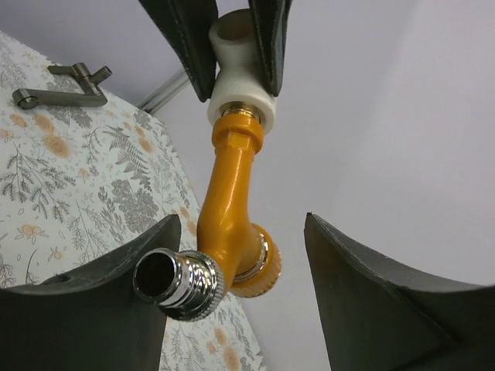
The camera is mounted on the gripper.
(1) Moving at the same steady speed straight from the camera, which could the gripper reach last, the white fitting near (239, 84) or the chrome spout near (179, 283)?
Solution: The white fitting
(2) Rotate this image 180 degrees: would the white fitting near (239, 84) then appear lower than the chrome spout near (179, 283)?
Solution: Yes
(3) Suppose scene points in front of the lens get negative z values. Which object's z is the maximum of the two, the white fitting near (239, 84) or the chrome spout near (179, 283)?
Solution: The chrome spout
